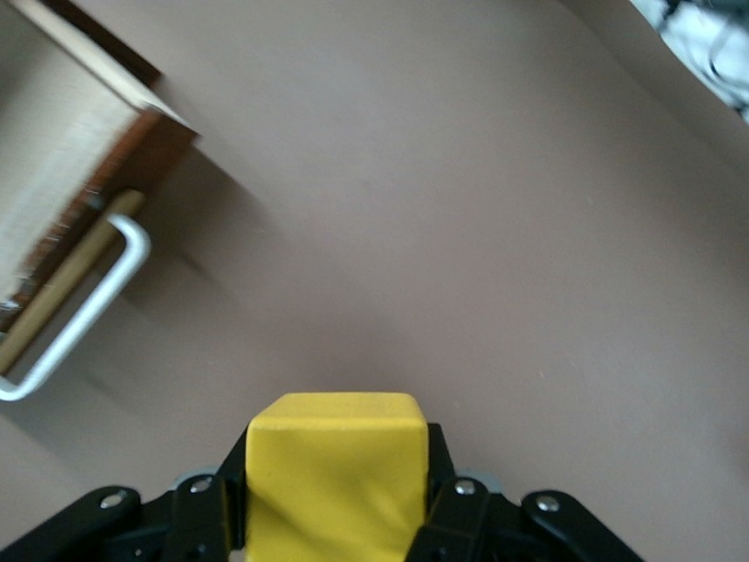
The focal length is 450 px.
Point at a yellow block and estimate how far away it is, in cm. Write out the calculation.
Position in the image: (339, 459)
Opposite edges: (247, 477), (426, 477)
Size in the image = 426 - 247 = 179 px
Physical size ≈ 4.7 cm
Distance = focal length * physical size / size in the image = 450 * 4.7 / 179 = 11.8 cm
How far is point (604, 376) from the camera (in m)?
0.479
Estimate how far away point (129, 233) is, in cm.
32.4
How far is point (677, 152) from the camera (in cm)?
45.8
